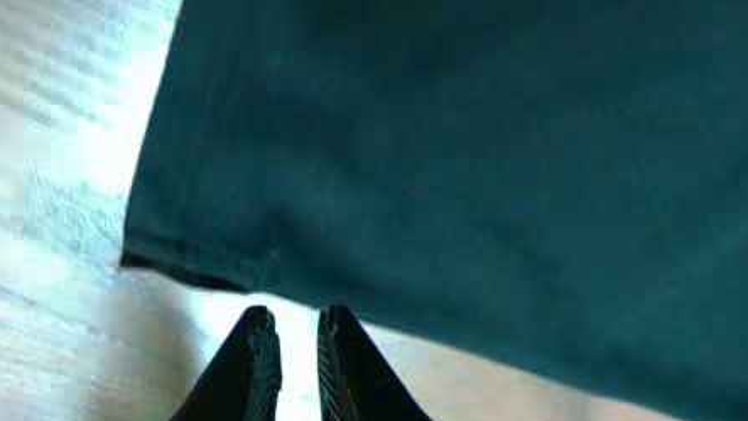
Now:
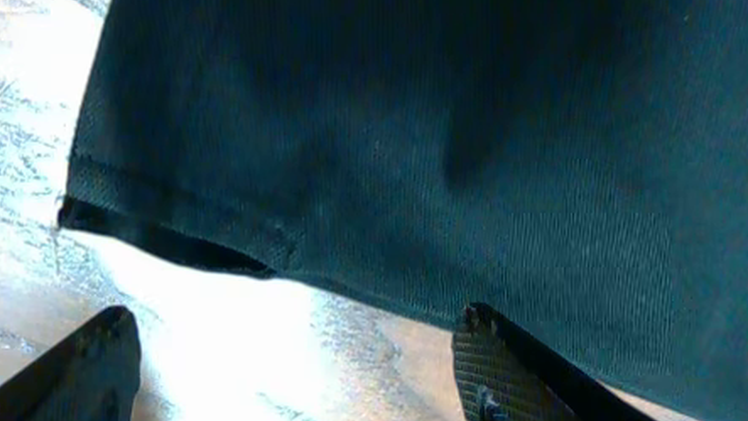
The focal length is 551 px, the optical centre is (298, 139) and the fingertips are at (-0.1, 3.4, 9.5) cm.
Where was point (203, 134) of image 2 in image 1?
[201, 212]
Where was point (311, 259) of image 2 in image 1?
[272, 282]
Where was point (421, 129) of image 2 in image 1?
[343, 200]
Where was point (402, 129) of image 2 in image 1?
[330, 200]
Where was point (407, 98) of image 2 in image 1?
[333, 181]
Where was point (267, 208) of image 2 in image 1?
[243, 253]
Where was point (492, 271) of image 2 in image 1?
[393, 287]
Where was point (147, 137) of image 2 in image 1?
[168, 215]
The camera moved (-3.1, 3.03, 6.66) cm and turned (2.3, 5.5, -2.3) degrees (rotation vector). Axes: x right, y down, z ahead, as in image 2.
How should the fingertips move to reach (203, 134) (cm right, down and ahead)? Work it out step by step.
In image 1: (201, 212)
Lens distortion: small
Without the rotation = (201, 212) rotated by (-2.3, -5.5, 2.3) degrees = (141, 231)
Shift in y = 231 - 134 = 97 px
Pixels from centre = 231 - 139 = 92 px
Depth = (focal length × move down - pixels from centre × move ahead) / shift = (551 × 3.03 - 92 × 6.66) / 97 = (1669.53 - 612.72) / 97 = 1056.81 / 97 = 10.9 cm
Right of the camera = (x - centre x) × depth / focal length = (203 - 298) × 10.9 / 551 = -1.9 cm
Down from the camera = (y - centre y) × depth / focal length = (134 - 139) × 10.9 / 551 = -0.1 cm
Offset = (right, down, depth) - fingertips = (-1.9, -0.1, 10.9) - (-0.1, 3.4, 9.5) = (-1.8, -3.5, 1.4) cm
Between the fingers? no
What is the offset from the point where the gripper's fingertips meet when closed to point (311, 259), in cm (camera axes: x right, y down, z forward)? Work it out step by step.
In image 1: (272, 282)
Lens distortion: small
Without the rotation = (272, 282) rotated by (-2.3, -5.5, 2.3) degrees = (212, 305)
Shift in x = 212 - 311 = -99 px
Pixels from centre = 212 - 298 = -86 px
Depth = (focal length × move right - pixels from centre × move ahead) / shift = (551 × (-3.1) - (-86) × 6.66) / (-99) = (-1708.1 - (-572.76)) / (-99) = -1135.34 / (-99) = 11.5 cm
Right of the camera = (x - centre x) × depth / focal length = (311 - 298) × 11.5 / 551 = 0.3 cm
Down from the camera = (y - centre y) × depth / focal length = (259 - 139) × 11.5 / 551 = 2.5 cm
Offset = (right, down, depth) - fingertips = (0.3, 2.5, 11.5) - (-0.1, 3.4, 9.5) = (0.4, -0.9, 2.0) cm
Between the fingers? no
